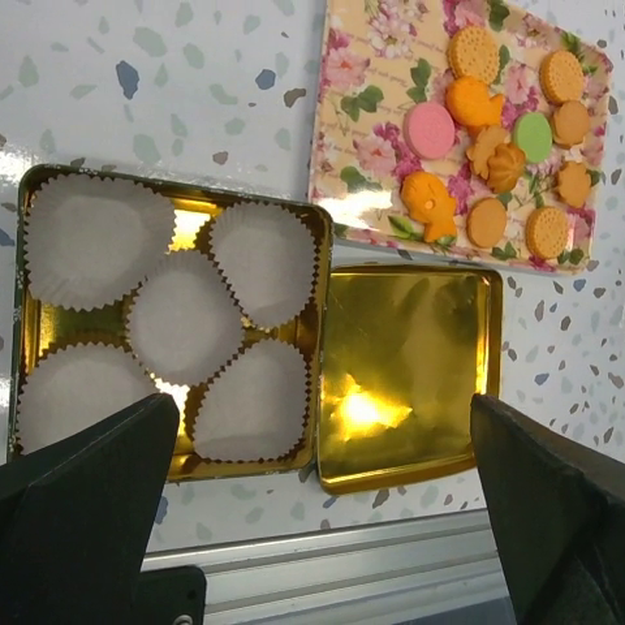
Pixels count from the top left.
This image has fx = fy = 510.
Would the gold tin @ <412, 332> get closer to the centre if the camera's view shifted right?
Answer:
Yes.
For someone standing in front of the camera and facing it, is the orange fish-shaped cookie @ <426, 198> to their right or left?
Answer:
Left.
